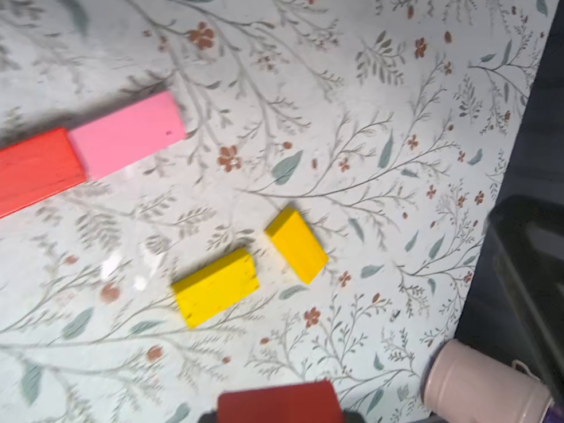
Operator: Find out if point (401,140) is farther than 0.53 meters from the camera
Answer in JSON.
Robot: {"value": false}
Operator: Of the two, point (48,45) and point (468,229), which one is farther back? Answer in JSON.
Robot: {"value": "point (468,229)"}
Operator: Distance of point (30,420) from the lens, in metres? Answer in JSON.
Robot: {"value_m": 0.238}
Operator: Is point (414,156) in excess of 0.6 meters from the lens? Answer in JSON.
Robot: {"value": false}
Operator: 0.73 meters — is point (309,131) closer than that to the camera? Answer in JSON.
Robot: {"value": true}
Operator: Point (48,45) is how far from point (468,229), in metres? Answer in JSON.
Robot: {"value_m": 0.445}
